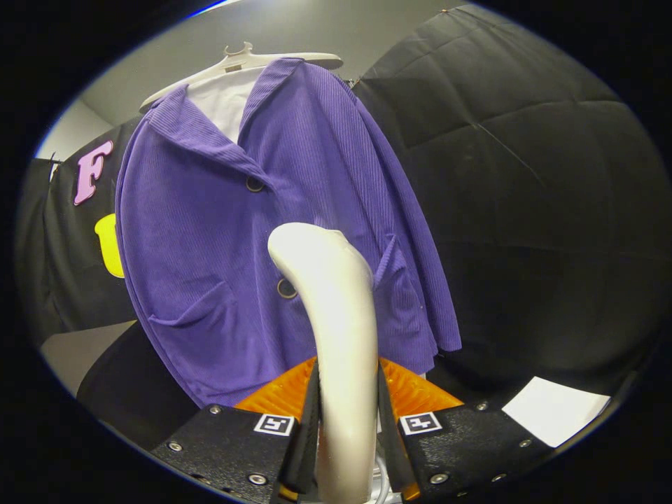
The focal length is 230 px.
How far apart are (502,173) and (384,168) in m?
0.401

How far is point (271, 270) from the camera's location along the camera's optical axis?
0.228 metres

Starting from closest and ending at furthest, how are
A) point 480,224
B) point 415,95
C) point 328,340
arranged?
point 328,340 → point 480,224 → point 415,95

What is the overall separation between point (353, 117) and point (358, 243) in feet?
0.594

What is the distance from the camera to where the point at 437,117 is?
21.71 inches

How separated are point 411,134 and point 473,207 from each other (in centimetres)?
38.7

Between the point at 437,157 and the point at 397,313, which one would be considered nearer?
the point at 397,313

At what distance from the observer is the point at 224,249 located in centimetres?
22.9

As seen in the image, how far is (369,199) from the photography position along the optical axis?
0.774ft

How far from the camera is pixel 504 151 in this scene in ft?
1.284

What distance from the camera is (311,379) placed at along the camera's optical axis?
0.103 metres

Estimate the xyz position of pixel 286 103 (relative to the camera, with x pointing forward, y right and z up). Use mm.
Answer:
(227, -64, 215)

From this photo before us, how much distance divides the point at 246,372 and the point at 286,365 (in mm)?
56

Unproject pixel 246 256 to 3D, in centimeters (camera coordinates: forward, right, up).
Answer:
(23.1, -9.5, -0.5)

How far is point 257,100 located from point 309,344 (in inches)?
13.46

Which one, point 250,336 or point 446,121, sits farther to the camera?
point 446,121

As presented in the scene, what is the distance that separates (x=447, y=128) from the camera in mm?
531

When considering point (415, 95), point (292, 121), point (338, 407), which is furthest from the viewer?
point (415, 95)

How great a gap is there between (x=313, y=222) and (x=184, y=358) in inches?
9.82

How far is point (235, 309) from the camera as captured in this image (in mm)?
231

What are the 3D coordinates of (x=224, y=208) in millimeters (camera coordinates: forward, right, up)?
(223, -120, 54)

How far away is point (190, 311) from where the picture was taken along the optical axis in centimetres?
21.2
